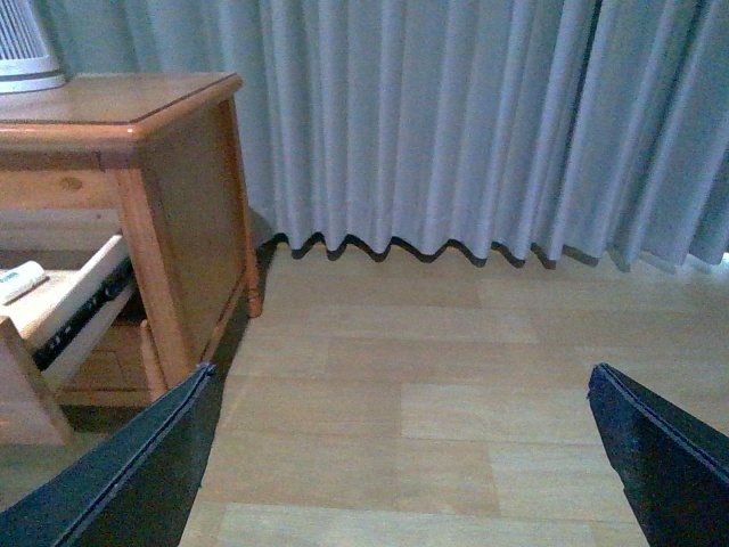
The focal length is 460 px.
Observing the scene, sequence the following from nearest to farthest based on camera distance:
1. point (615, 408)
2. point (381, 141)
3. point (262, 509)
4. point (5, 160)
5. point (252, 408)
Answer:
1. point (615, 408)
2. point (5, 160)
3. point (262, 509)
4. point (252, 408)
5. point (381, 141)

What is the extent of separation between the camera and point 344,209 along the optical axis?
1147 mm

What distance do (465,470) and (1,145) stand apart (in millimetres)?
724

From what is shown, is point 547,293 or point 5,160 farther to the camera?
point 547,293

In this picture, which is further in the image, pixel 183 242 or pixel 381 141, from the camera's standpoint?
pixel 381 141

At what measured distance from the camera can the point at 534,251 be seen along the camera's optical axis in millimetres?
1275

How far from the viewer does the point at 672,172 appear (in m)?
1.04

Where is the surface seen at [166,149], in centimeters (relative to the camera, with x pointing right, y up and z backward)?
(-23.2, 15.1, -52.9)

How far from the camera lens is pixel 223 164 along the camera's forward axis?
80.2cm

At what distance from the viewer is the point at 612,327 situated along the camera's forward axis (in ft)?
3.24

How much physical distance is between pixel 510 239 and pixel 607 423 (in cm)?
114.7

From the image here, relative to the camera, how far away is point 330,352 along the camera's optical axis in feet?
3.02

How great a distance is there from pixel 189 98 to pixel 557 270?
0.98 m

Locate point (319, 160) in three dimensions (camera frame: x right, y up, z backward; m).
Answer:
(-0.107, 0.281, -1.071)

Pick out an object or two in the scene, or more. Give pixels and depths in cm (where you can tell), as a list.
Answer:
- bottle (22, 282): 49.5 cm
- white ribbed appliance (29, 51): 63.2 cm
- nightstand (182, 171)

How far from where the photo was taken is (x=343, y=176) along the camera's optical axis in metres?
1.09

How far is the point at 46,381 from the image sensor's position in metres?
0.40

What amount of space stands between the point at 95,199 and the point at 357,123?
0.63m
